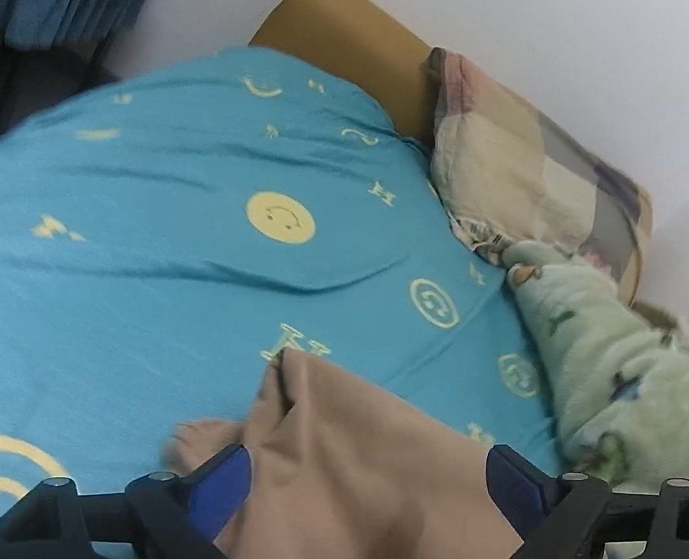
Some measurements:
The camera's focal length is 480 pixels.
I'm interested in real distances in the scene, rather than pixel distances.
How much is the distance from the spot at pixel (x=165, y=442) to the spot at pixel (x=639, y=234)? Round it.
44 in
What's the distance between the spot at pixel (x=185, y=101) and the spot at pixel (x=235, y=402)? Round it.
14 in
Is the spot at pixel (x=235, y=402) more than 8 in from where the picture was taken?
Yes
